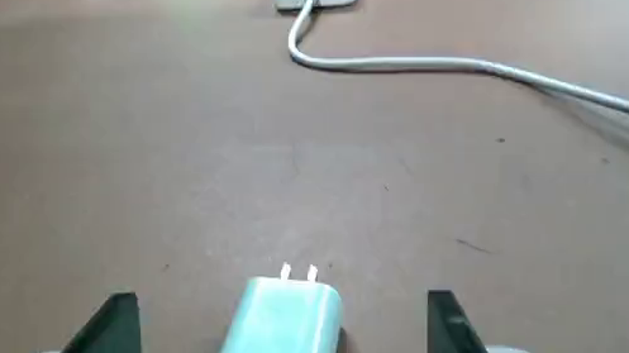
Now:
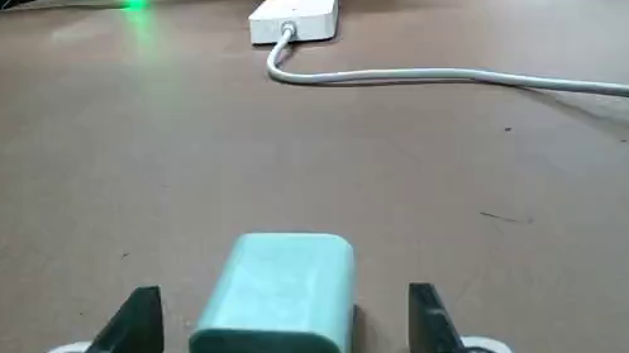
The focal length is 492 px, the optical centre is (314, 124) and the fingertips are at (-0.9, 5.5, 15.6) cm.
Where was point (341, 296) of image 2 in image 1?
[325, 345]
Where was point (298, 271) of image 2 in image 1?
[293, 322]
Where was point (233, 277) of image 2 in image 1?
[243, 324]
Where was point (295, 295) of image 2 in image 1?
[290, 345]
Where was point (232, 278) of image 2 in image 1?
[242, 325]
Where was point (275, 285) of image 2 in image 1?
[275, 334]
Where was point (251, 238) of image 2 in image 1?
[259, 284]
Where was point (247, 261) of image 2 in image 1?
[255, 308]
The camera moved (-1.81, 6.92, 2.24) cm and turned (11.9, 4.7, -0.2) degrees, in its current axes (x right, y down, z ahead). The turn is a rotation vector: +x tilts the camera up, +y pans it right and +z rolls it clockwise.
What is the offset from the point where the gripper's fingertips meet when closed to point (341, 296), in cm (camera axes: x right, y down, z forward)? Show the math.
In image 1: (325, 345)
Lens distortion: small
Without the rotation = (325, 345) rotated by (-11.9, -4.7, 0.2) degrees = (282, 483)
Shift in y = 483 - 296 = 187 px
Pixels from centre = 483 - 124 = 359 px
Depth = (focal length × move down - pixels from centre × move ahead) / shift = (492 × 6.92 - 359 × 2.24) / 187 = (3404.64 - 804.16) / 187 = 2600.48 / 187 = 13.9 cm
Right of the camera = (x - centre x) × depth / focal length = (341 - 314) × 13.9 / 492 = 0.8 cm
Down from the camera = (y - centre y) × depth / focal length = (296 - 124) × 13.9 / 492 = 4.9 cm
From the fingertips = (right, down, depth) - fingertips = (0.8, 4.9, 13.9) - (-0.9, 5.5, 15.6) = (1.7, -0.6, -1.7) cm
Between the fingers? yes
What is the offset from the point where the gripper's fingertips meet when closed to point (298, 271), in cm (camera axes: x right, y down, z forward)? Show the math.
In image 1: (293, 322)
Lens distortion: small
Without the rotation = (293, 322) rotated by (-11.9, -4.7, 0.2) degrees = (246, 456)
Shift in y = 456 - 271 = 185 px
Pixels from centre = 456 - 124 = 332 px
Depth = (focal length × move down - pixels from centre × move ahead) / shift = (492 × 6.92 - 332 × 2.24) / 185 = (3404.64 - 743.68) / 185 = 2660.96 / 185 = 14.4 cm
Right of the camera = (x - centre x) × depth / focal length = (298 - 314) × 14.4 / 492 = -0.5 cm
Down from the camera = (y - centre y) × depth / focal length = (271 - 124) × 14.4 / 492 = 4.3 cm
From the fingertips = (right, down, depth) - fingertips = (-0.5, 4.3, 14.4) - (-0.9, 5.5, 15.6) = (0.4, -1.2, -1.2) cm
Between the fingers? maybe
